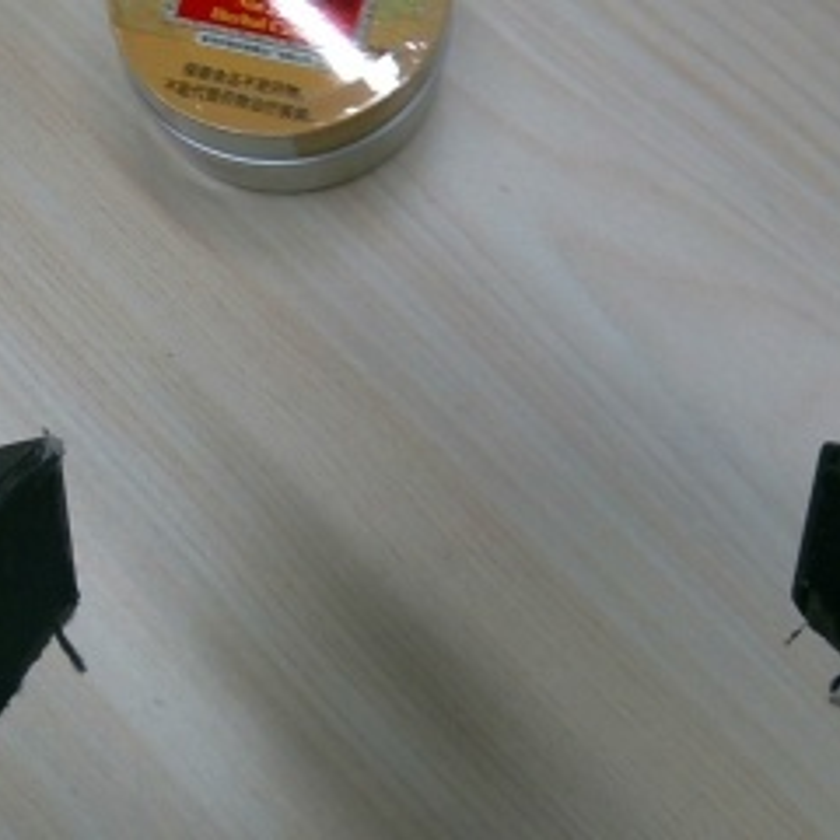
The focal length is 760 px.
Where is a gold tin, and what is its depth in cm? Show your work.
Location: (281, 82)
Opposite edges: (145, 96), (428, 96)
Apparent size = 428 − 145 = 283 px
Actual size ≈ 5.7 cm
Distance from the camera = focal length × actual size / apparent size = 760 × 5.7 / 283 = 15.3 cm
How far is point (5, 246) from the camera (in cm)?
16.5
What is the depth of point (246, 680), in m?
0.147
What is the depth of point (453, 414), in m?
0.157
